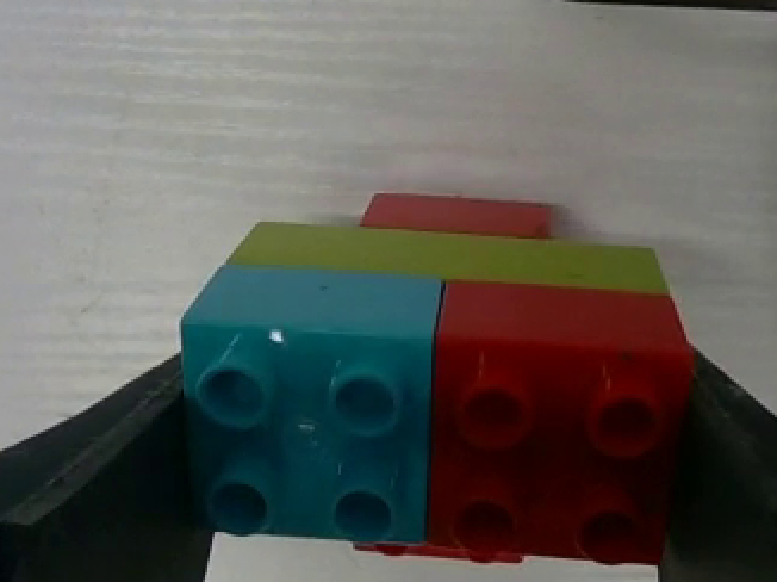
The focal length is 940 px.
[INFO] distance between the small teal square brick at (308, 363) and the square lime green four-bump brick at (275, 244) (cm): 2.8
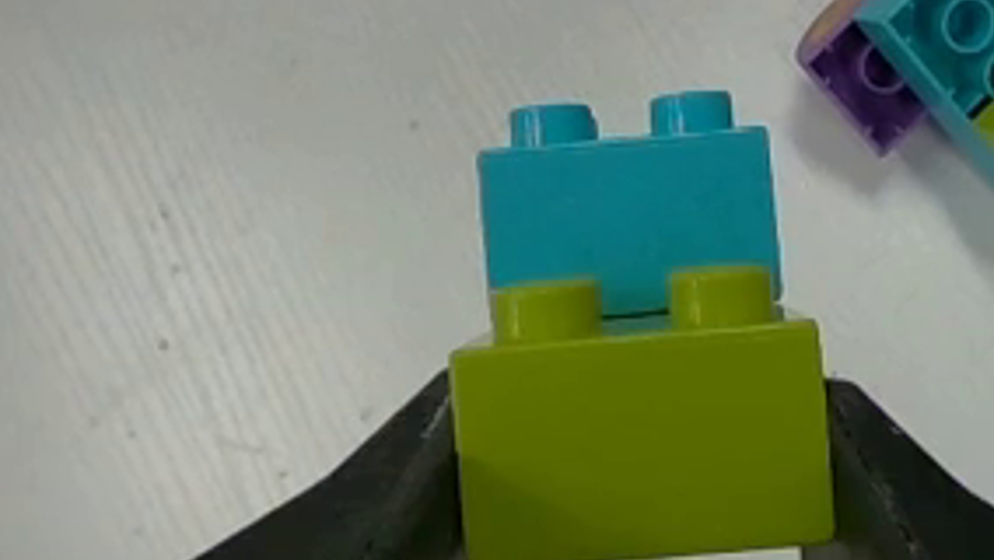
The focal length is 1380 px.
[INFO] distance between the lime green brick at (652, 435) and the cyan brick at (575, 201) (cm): 3.8
